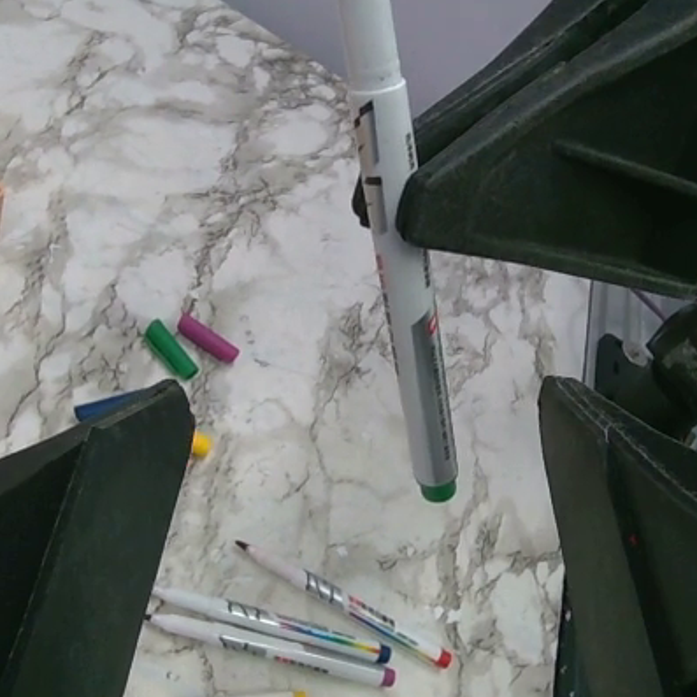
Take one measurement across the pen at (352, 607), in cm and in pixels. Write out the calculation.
Actual span ≈ 13.6 cm
Endpoints: (236, 542), (450, 662)
Span in the image = √((450 − 236)² + (662 − 542)²) = 245 px
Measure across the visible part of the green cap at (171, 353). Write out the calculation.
Actual span ≈ 4.0 cm
Endpoints: (150, 326), (190, 377)
Span in the image = √((190 − 150)² + (377 − 326)²) = 65 px
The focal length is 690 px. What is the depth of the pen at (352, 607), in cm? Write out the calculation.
Depth = focal length × actual span ÷ span in the image = 690 × 13.6 ÷ 245 = 38.3 cm
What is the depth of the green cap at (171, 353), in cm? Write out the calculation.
Depth = focal length × actual span ÷ span in the image = 690 × 4.0 ÷ 65 = 42.5 cm
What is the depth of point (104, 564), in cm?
10.2
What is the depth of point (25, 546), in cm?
8.1
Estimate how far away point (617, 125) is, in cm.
14.2
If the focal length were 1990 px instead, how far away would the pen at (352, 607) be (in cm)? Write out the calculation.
Depth = focal length × actual span ÷ span in the image = 1990 × 13.6 ÷ 245 = 110.5 cm
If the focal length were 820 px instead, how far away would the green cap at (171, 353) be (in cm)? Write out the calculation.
Depth = focal length × actual span ÷ span in the image = 820 × 4.0 ÷ 65 = 50.5 cm
